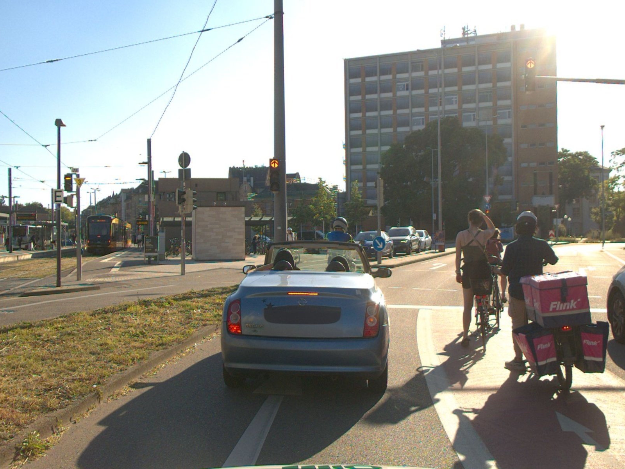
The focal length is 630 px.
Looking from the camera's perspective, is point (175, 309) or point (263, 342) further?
point (175, 309)

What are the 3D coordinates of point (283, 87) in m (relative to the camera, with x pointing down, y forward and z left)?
(-3.67, 16.47, 0.75)

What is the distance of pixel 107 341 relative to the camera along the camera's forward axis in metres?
7.92

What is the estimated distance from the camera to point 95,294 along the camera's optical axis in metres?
16.2

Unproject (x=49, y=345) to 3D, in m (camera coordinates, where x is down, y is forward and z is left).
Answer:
(1.29, 7.65, 3.22)

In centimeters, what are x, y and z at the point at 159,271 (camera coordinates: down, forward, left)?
(144, 2594, 630)

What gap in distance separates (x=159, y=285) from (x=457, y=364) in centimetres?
1361

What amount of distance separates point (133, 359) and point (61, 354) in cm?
96

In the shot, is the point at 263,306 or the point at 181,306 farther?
the point at 181,306

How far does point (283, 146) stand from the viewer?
53.9 feet

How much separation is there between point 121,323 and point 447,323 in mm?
5379

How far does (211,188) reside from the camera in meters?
71.9

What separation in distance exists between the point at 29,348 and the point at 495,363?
18.3 feet

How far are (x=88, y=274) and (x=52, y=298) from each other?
29.9 ft

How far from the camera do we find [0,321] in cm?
1145

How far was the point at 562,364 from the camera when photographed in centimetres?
612

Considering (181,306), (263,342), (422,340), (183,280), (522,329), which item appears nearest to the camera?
(263,342)

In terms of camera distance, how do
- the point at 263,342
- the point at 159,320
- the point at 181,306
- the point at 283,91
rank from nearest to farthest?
the point at 263,342 < the point at 159,320 < the point at 181,306 < the point at 283,91

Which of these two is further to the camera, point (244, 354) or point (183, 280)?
point (183, 280)

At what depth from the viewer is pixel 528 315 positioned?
284 inches

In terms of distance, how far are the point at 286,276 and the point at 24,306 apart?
9.91 metres

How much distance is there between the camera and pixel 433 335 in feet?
31.2

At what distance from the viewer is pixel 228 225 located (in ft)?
113
